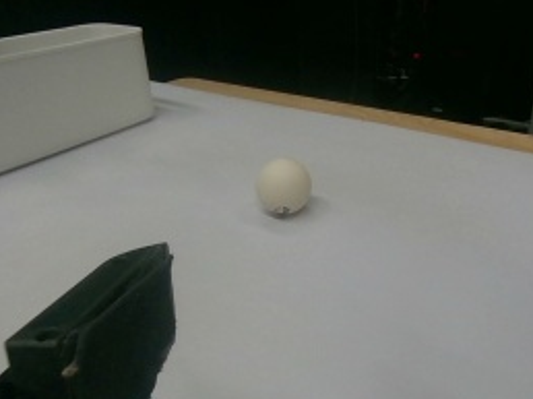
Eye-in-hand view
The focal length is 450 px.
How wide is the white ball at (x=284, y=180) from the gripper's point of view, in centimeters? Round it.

about 4 cm

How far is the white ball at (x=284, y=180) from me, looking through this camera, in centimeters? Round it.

about 30 cm

